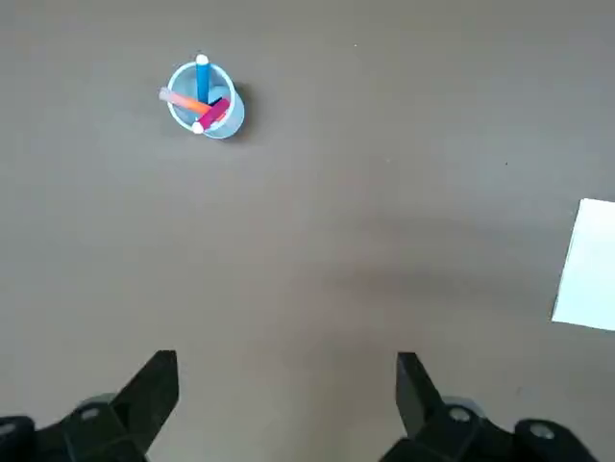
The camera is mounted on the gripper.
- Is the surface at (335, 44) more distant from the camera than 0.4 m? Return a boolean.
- true
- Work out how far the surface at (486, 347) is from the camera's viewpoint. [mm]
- 640 mm
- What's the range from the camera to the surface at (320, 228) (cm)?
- 61.4 cm
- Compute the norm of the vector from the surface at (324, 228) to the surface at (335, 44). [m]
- 0.286 m
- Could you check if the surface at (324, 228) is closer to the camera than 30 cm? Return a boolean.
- false
